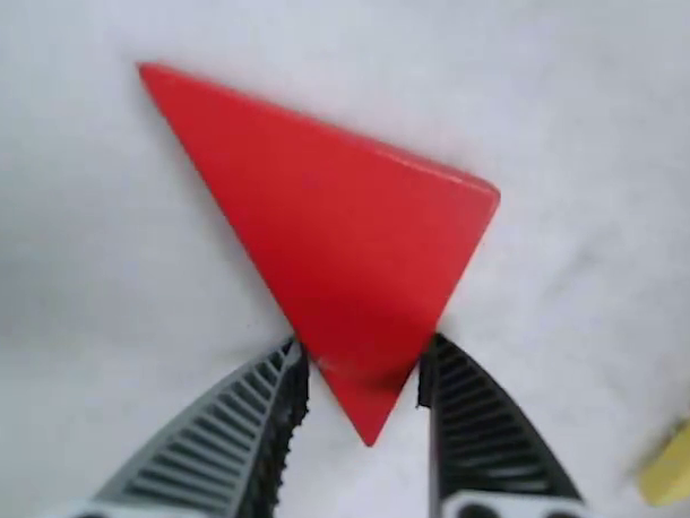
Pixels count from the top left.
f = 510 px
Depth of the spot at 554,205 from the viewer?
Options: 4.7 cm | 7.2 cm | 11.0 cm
11.0 cm
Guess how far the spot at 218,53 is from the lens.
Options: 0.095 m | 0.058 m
0.095 m
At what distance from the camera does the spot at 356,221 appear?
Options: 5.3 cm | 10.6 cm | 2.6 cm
10.6 cm
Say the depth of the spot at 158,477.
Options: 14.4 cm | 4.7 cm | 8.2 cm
8.2 cm
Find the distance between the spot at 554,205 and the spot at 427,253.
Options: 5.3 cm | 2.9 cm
2.9 cm
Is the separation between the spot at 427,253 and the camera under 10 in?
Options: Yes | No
Yes
